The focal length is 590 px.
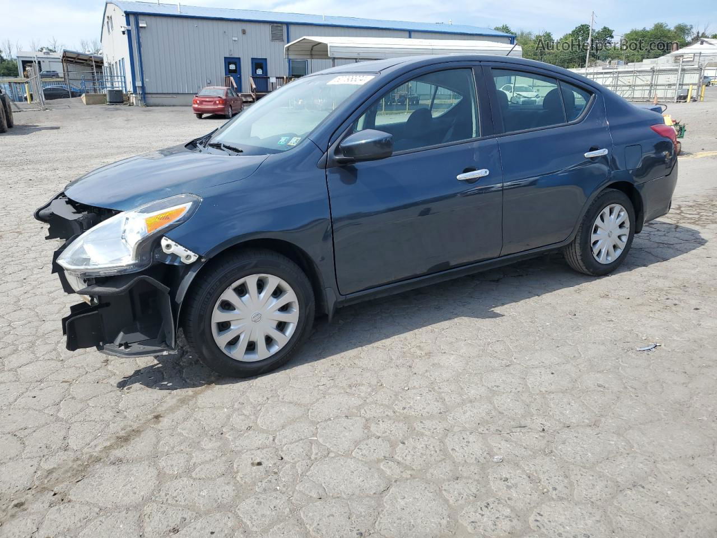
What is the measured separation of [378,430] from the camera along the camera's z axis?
285 centimetres

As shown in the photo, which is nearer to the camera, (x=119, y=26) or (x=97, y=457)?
(x=97, y=457)

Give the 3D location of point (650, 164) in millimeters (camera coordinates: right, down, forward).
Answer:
(2421, -866, 4863)

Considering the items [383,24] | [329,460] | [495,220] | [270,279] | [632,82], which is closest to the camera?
[329,460]

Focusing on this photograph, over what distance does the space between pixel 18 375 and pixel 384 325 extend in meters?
2.29

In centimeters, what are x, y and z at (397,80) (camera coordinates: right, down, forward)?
(25, -121, 379)

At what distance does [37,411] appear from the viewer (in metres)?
3.10

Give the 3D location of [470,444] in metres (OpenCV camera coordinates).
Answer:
(0.52, 0.81, 2.73)

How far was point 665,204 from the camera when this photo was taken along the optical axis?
5.14 meters

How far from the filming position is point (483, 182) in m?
3.97

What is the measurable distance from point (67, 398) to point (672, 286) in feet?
14.4

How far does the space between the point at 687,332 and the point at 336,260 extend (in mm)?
2350

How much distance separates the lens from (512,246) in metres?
4.29

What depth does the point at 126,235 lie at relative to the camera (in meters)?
3.06

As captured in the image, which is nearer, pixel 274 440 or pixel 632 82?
pixel 274 440

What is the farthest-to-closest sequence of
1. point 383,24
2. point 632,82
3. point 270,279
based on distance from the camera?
point 383,24
point 632,82
point 270,279

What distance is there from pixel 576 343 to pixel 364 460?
1789 mm

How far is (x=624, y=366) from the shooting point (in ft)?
11.2

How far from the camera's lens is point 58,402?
318 centimetres

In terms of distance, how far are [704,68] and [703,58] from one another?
41234 millimetres

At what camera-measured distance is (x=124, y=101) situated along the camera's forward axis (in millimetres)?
35562

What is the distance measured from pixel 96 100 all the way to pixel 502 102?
36.4m

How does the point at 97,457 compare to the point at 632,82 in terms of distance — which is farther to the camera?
the point at 632,82
